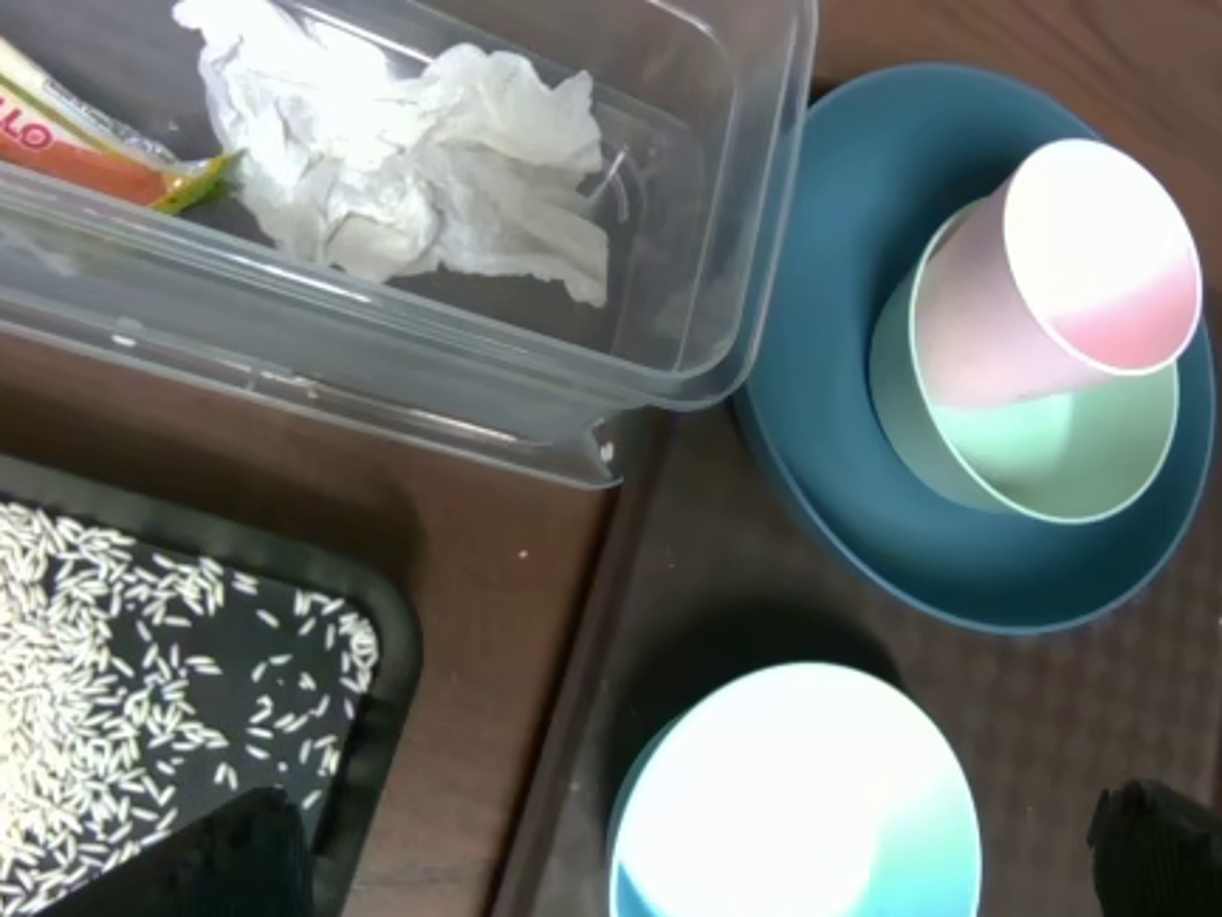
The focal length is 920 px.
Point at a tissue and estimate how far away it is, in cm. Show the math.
Pixel: (421, 156)
Edge pixels: (214, 120), (592, 198)
Size in the image = sqrt((592 - 214)**2 + (198 - 120)**2) = 386 px
Actual size ~ 11.0 cm
Distance from the camera = focal length * actual size / size in the image = 920 * 11.0 / 386 = 26.2 cm
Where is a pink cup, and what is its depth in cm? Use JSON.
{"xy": [1099, 255], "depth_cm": 29.8}
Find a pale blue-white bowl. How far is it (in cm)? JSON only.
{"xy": [791, 845], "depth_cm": 30.8}
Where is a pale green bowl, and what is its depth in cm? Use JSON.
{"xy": [1059, 438], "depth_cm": 35.2}
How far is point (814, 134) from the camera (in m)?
0.318
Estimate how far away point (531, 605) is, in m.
0.294
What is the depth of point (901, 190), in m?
0.347
